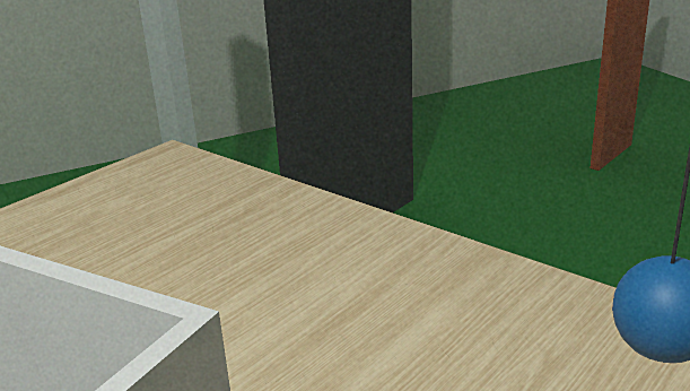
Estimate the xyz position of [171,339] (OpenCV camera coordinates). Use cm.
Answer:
(-6.4, 5.3, 29.5)

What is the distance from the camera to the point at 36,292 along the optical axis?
0.350 metres

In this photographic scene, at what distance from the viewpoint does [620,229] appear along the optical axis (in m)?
2.377

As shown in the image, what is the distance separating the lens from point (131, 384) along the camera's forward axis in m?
0.273

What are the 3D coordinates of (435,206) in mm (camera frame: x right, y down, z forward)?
(291, 35, 2574)

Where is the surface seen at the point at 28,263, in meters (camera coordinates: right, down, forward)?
(-0.138, 0.030, 0.351)

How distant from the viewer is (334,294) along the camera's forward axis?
0.716 m

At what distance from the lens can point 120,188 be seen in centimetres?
94.1

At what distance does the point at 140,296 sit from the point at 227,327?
1.194ft

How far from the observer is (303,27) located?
201.4 cm

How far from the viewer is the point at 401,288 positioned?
2.358 feet

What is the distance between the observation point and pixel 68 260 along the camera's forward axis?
2.606ft

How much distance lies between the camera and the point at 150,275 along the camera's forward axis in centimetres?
76.2
